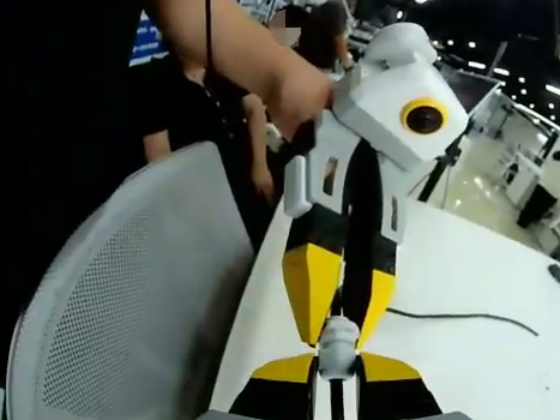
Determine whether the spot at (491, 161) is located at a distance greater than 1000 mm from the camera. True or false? True
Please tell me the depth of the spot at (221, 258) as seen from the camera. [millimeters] Estimated at 346 mm.
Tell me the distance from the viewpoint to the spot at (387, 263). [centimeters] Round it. I'd estimate 14 cm.
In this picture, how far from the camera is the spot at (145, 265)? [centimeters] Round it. Depth: 24 cm.
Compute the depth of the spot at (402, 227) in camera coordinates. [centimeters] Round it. 15 cm or so.
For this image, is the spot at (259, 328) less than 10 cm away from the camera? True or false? False
